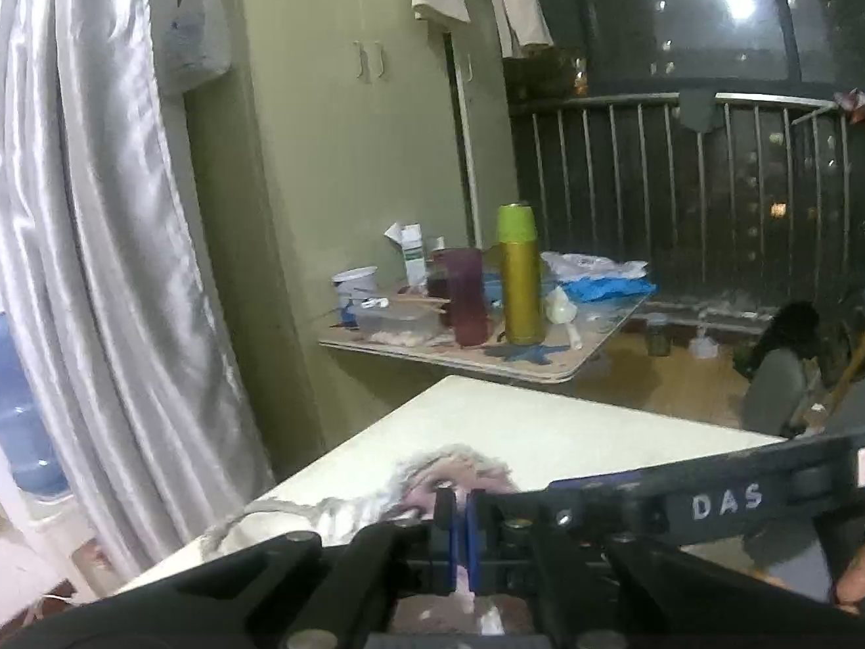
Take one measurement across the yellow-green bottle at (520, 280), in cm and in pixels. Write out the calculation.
Real size ~ 23.8 cm
Endpoints: (514, 204), (526, 345)
Size in the image = sqrt((526 - 514)**2 + (345 - 204)**2) = 142 px
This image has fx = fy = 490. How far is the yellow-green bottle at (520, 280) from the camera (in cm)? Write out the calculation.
Depth = focal length * real size / size in the image = 490 * 23.8 / 142 = 82.1 cm
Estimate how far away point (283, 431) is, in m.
1.183
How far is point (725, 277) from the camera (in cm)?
172.0
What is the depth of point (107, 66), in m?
0.429
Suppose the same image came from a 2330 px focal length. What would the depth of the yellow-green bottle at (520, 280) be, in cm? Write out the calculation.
Depth = focal length * real size / size in the image = 2330 * 23.8 / 142 = 390.5 cm
